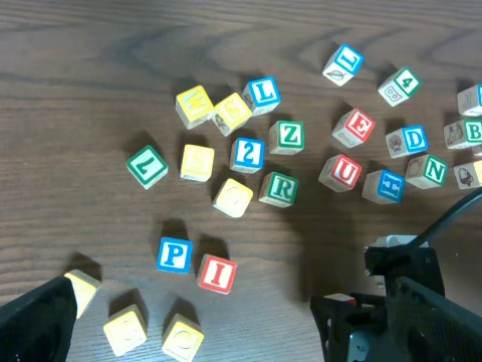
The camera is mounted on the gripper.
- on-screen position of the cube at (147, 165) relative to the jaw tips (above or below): above
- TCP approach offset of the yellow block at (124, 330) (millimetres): 132
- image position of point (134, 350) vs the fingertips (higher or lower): lower
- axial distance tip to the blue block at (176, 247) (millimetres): 180
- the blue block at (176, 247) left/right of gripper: left
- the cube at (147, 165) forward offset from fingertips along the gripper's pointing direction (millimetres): 221
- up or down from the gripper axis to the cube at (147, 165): down
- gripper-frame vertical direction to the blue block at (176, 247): down
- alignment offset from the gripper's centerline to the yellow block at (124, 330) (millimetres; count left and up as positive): 93, -176
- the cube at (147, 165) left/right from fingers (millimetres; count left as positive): 79
